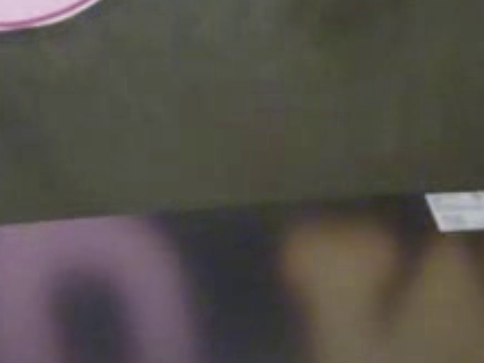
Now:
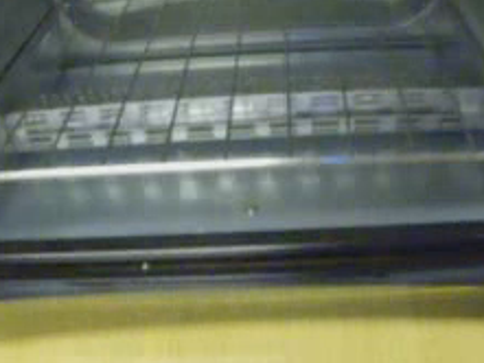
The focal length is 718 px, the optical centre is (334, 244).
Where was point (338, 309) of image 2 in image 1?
out of view
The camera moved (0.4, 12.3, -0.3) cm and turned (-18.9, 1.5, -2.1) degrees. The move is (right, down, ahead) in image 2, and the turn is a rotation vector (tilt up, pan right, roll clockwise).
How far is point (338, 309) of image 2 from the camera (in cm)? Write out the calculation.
In image 1: out of view, so can't triangulate
Estimated depth ≈ 31.2 cm
